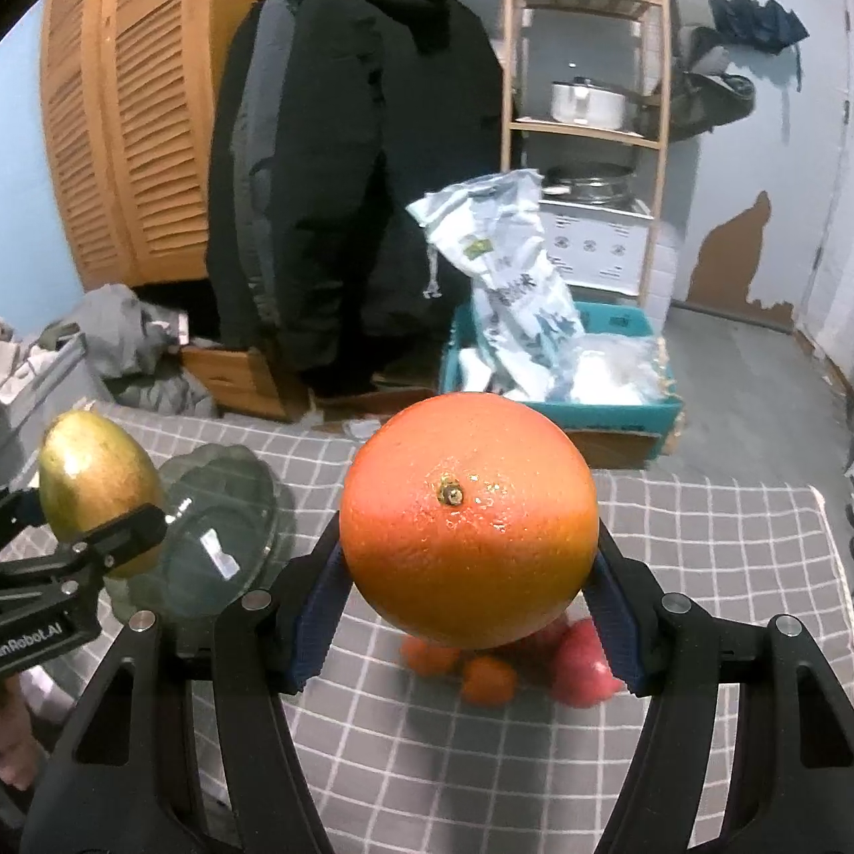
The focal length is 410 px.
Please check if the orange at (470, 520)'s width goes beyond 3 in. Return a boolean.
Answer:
False
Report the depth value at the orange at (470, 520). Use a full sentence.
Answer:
The orange at (470, 520) has a depth from the camera of 8.0 cm.
